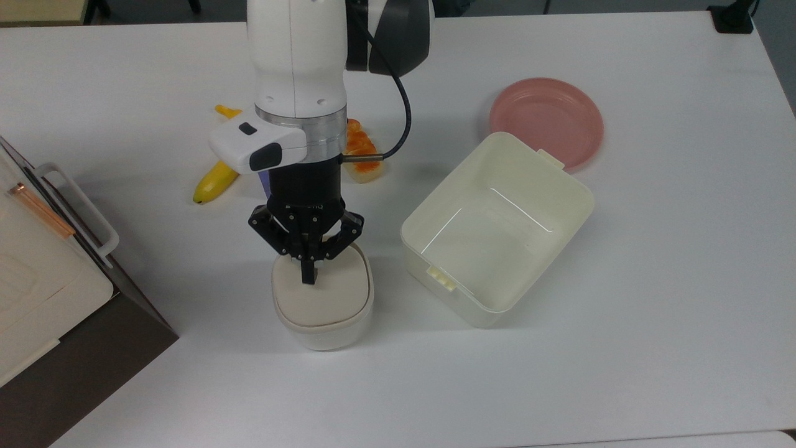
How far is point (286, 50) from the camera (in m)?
0.463
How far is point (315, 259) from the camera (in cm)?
63.3
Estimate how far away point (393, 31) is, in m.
0.536
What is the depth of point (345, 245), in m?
0.617
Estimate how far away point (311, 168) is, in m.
0.544
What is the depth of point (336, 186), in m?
0.575
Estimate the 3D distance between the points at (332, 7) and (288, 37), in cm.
4.4
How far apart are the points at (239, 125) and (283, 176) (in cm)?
6.4
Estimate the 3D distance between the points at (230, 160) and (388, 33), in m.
0.194
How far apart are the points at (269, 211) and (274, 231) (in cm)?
2.9
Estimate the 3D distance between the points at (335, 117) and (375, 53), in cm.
8.7
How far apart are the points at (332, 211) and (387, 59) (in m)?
0.167
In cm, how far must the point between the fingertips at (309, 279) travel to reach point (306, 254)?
3.9
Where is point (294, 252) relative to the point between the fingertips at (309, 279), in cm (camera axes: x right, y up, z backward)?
-1.1, 3.4, 3.8
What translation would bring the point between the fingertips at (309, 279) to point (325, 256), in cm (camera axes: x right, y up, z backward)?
2.5, 3.1, 3.9
